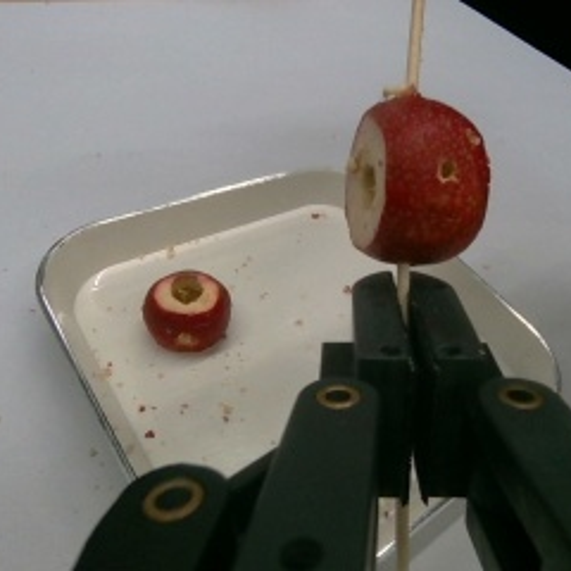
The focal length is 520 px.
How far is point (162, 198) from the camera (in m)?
0.24
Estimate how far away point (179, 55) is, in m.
0.33
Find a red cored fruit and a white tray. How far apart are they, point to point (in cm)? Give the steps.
Red cored fruit: pixel (189, 303), depth: about 17.6 cm
White tray: pixel (191, 410), depth: about 16.7 cm
Difference in the image plane: about 3.5 cm
Depth difference = 17.6 - 16.7 = 0.9 cm
Distance = sqrt(difference in the image plane^2 + depth difference^2) = sqrt(3.5^2 + 0.9^2) = 3.6 cm
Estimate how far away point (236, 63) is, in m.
0.34
